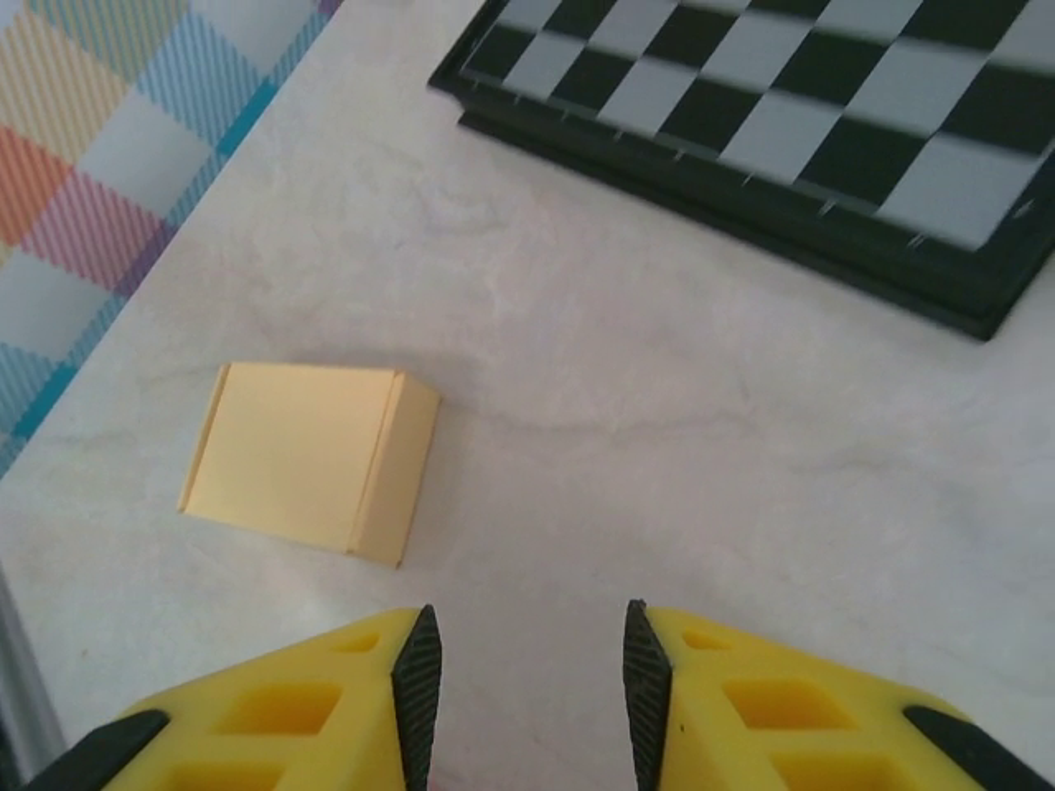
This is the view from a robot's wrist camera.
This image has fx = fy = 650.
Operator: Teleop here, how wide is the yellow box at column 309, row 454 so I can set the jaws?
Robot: 9.9 cm
